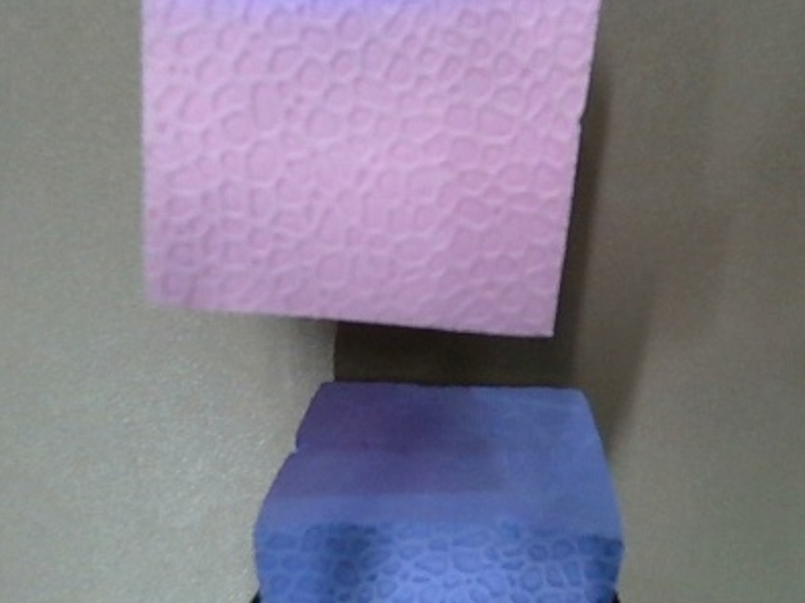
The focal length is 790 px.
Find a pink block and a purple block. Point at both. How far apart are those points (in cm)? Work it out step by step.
Pink block: pixel (366, 72), depth ~ 10.6 cm
Purple block: pixel (438, 532), depth ~ 11.9 cm
Offset across the image ~ 6.6 cm
Depth offset = 11.9 - 10.6 = 1.3 cm
Distance = sqrt(offset across the image**2 + depth offset**2) = sqrt(6.6**2 + 1.3**2) = 6.7 cm
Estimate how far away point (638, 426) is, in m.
0.196
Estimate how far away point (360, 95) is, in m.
0.107
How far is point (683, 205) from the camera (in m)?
0.180
